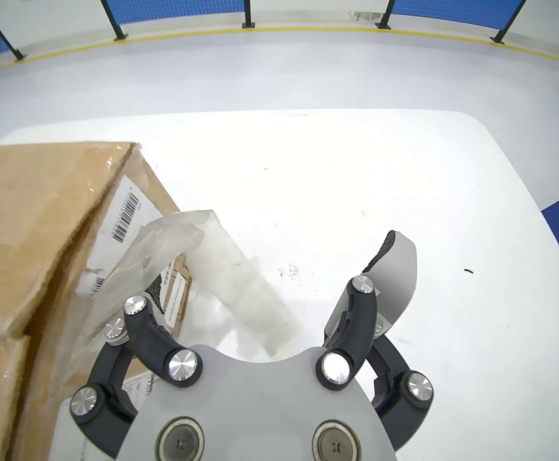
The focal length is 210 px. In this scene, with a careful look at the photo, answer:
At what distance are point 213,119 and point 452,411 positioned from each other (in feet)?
1.71

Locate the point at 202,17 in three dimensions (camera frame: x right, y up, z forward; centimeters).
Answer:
(-74.3, 220.0, 205.5)

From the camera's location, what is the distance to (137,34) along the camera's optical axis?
6.670 feet

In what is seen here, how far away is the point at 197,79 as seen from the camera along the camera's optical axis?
64.58 inches

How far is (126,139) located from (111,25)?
3.02m

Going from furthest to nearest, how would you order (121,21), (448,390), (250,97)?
(121,21) → (250,97) → (448,390)

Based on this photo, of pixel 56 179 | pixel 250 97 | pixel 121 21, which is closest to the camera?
pixel 56 179

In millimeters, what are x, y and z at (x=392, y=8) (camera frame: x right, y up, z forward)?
(1256, 2299, 1974)

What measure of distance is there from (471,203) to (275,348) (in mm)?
351

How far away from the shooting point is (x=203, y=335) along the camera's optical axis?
0.752 ft

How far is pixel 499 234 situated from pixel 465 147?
0.574ft

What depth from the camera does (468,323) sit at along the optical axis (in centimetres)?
22.8

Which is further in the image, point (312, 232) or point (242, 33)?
point (242, 33)

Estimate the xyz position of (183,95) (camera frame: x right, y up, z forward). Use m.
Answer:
(-0.676, 0.988, 1.543)

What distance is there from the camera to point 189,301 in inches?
9.64

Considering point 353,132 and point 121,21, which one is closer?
point 353,132

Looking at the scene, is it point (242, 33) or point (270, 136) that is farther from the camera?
point (242, 33)

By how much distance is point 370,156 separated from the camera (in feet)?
1.13

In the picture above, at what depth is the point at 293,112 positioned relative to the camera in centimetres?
39.2

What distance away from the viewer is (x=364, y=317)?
0.07m

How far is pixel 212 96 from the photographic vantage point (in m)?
1.54

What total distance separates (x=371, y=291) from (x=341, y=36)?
2848mm

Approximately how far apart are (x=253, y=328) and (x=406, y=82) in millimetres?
2264
